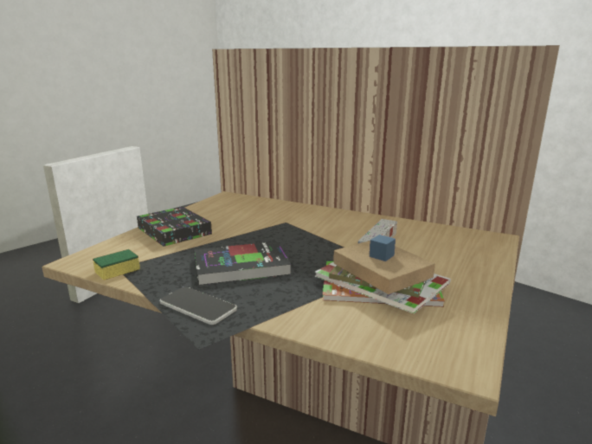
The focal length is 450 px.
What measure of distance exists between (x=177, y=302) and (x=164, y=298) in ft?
0.121

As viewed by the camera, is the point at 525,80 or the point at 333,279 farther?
the point at 525,80

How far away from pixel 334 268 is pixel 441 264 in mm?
289

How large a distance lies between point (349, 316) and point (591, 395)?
1707 mm

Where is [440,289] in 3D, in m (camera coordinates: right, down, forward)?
(0.302, 0.141, 0.935)

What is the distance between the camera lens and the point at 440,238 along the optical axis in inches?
49.04

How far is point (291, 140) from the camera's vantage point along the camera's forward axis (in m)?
1.502

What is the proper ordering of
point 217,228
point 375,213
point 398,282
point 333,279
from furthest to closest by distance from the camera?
point 375,213 > point 217,228 > point 333,279 > point 398,282

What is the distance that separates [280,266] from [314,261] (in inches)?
4.39

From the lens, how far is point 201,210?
4.850 ft

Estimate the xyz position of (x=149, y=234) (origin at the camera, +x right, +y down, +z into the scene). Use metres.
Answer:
(-0.408, 0.034, 1.257)

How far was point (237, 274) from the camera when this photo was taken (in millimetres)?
1003

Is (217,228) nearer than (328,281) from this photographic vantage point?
No

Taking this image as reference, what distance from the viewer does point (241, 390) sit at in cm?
198.4

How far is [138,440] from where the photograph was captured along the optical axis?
172.0 centimetres

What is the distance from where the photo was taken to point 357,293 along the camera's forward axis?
921mm

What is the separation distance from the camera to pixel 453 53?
1.204m
